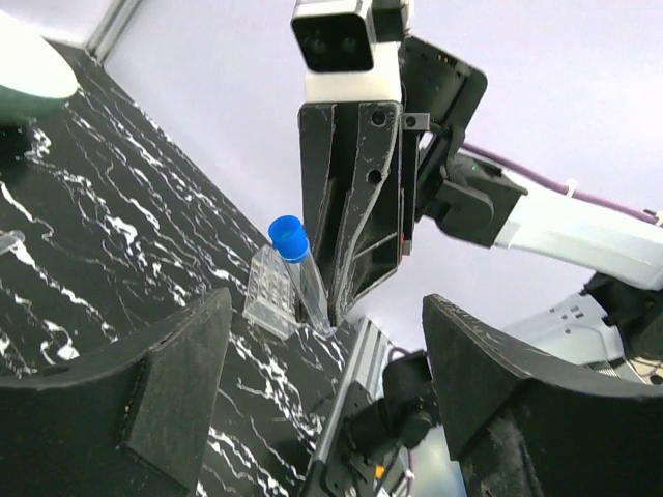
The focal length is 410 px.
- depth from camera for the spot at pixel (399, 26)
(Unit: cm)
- 22 cm or so.
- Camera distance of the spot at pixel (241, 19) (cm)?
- The spot at pixel (241, 19) sits about 70 cm away.
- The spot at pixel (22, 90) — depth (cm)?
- Maybe 40 cm.
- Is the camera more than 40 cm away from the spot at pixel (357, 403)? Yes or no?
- yes
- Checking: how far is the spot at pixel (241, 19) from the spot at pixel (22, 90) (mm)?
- They're about 420 mm apart.
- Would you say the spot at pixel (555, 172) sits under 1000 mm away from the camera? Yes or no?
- yes
